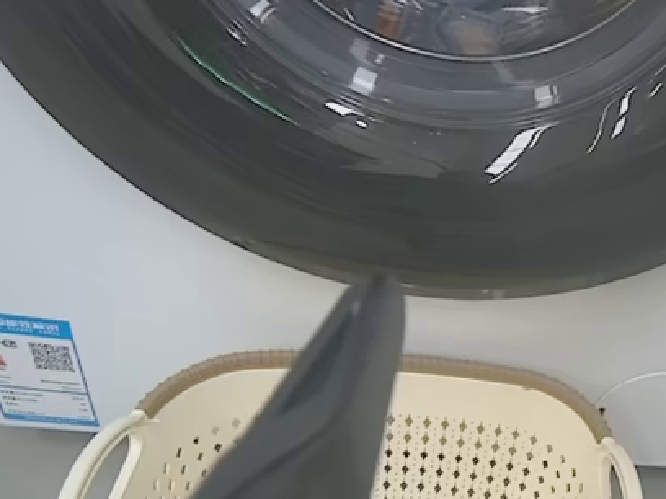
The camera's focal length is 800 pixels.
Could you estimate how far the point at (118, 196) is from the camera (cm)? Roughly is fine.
51 cm
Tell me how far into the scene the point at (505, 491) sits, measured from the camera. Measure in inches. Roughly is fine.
23 in
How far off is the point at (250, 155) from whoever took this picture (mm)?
440 mm
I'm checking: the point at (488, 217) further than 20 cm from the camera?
Yes
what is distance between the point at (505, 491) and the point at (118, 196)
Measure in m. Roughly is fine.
0.32 m
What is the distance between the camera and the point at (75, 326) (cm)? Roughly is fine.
59 cm
